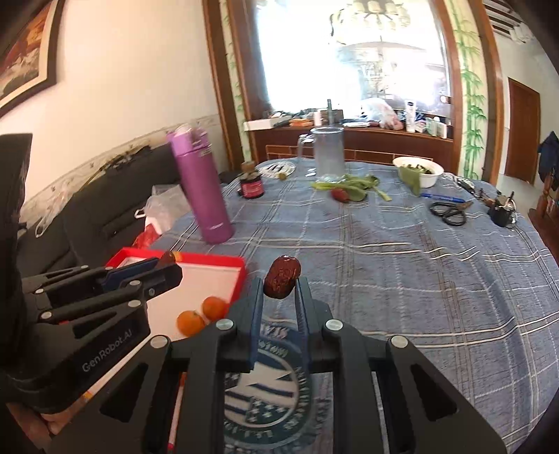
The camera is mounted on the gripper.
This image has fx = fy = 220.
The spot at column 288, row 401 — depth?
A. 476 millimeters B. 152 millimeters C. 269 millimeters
B
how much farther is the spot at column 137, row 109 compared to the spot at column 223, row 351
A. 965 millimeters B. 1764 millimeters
A
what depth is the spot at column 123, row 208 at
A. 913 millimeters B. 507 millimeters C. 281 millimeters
A
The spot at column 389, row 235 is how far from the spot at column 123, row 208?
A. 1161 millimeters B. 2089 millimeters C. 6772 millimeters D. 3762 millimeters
A
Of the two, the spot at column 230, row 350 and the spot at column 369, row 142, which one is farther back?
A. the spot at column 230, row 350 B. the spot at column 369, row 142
B
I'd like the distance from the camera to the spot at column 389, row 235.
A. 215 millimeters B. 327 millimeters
B
